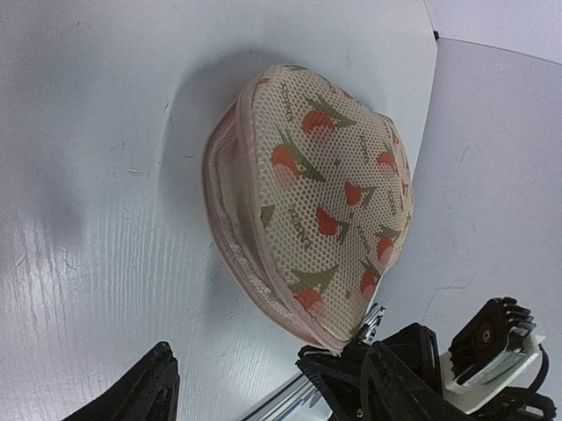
Q1. The surface at (87, 139) is less than 70 mm from camera, true?
A1. No.

Q2. Give the 3D distance separating the surface at (377, 122) and the surface at (474, 288). (in mm)
A2. They're about 614 mm apart.

Q3. Let me know the depth of the surface at (293, 320). (in mm)
A3. Maybe 144 mm.

Q4. Tell me if the surface at (224, 46) is beyond 67 mm from the camera.
A4. Yes.

